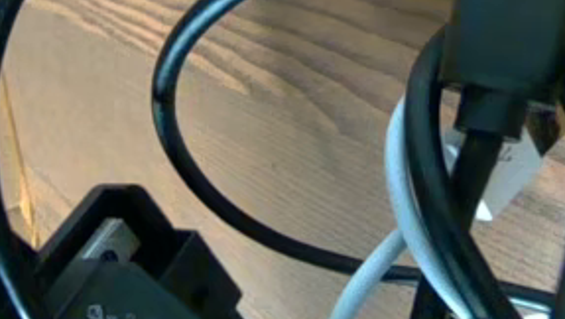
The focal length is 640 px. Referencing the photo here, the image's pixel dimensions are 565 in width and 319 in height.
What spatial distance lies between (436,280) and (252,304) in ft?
0.942

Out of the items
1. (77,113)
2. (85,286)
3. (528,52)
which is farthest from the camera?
(77,113)

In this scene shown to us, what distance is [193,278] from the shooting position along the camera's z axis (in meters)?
0.162

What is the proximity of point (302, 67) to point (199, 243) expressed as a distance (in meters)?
0.123

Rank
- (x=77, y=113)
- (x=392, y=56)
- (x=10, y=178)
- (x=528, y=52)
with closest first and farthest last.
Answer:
(x=528, y=52)
(x=392, y=56)
(x=77, y=113)
(x=10, y=178)

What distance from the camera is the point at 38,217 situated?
71.5cm

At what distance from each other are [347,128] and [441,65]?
159 millimetres

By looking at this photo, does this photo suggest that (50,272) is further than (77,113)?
No

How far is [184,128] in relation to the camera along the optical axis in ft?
1.206

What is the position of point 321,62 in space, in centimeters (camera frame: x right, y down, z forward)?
(1.6, -3.9, 25.4)

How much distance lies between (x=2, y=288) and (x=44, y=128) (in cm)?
51.9

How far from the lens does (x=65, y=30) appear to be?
477 mm

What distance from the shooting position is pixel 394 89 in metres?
0.227

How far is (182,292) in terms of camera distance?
15.9cm

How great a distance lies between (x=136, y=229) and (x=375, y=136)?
0.115 metres

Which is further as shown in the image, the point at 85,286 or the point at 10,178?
the point at 10,178

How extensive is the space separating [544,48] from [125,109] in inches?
14.46

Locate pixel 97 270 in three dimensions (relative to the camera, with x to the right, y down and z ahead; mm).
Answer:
(-38, 23, 131)

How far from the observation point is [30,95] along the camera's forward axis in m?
0.608

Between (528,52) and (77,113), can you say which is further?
(77,113)

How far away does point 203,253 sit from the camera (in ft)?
0.534

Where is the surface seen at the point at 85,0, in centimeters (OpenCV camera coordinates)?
(-13.4, -10.8, 42.8)

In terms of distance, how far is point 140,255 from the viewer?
15.6 cm
